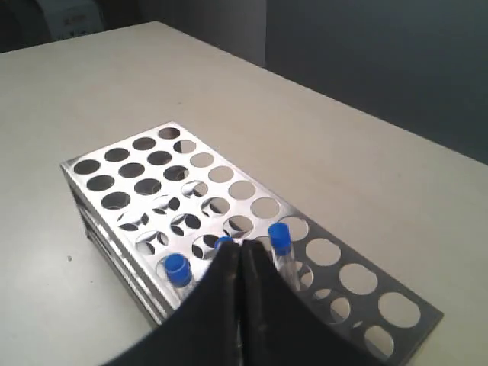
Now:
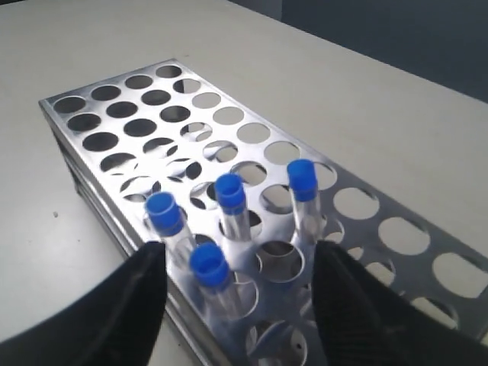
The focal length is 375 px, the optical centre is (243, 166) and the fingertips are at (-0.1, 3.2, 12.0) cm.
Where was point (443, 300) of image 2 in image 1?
[384, 329]
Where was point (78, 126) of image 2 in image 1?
[96, 186]
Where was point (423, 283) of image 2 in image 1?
[371, 316]
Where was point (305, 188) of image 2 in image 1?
[282, 246]
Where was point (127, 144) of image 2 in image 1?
[138, 203]
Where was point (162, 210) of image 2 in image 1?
[177, 268]
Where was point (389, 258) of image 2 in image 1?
[345, 297]
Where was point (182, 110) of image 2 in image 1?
[182, 169]
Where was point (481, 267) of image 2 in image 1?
[416, 303]
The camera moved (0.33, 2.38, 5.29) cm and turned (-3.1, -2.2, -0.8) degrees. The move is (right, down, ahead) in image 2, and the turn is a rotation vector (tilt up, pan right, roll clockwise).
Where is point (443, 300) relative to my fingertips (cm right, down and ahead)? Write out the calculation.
In image 1: (384, 329)
Lens distortion: small
With the camera's turn undone = (384, 329) rotated by (3.1, 2.2, 0.8) degrees = (395, 310)
Disparity in x = 395 − 443 = -48 px
Pixels from centre = 395 − 243 = 152 px
Depth = (focal length × move right − pixels from centre × move ahead) ÷ disparity = (375 × 0.33 − 152 × 5.29) ÷ (-48) = (123.75 − 804.08) ÷ (-48) = -680.33 ÷ (-48) = 14.2 cm
Right of the camera = (x − centre x) × depth ÷ focal length = (443 − 243) × 14.2 ÷ 375 = 7.6 cm
Down from the camera = (y − centre y) × depth ÷ focal length = (300 − 166) × 14.2 ÷ 375 = 5.1 cm
Offset = (right, down, depth) − fingertips = (7.6, 5.1, 14.2) − (-0.1, 3.2, 12.0) = (7.7, 1.9, 2.2) cm
Is that point where the fingertips would close? no
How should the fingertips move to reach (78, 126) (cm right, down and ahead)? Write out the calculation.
In image 1: (96, 186)
Lens distortion: small
With the camera's turn undone = (96, 186) rotated by (3.1, 2.2, 0.8) degrees = (112, 164)
Disparity in y = 164 − 126 = 38 px
Pixels from centre = 164 − 166 = -2 px
Depth = (focal length × move down − pixels from centre × move ahead) ÷ disparity = (375 × 2.38 − (-2) × 5.29) ÷ 38 = (892.5 − (-10.58)) ÷ 38 = 903.08 ÷ 38 = 23.8 cm
Right of the camera ≈ -10.3 cm
Down from the camera ≈ -2.5 cm
Offset = (right, down, depth) − fingertips = (-10.3, -2.5, 23.8) − (-0.1, 3.2, 12.0) = (-10.2, -5.7, 11.8) cm
Is that point where the fingertips would close? no
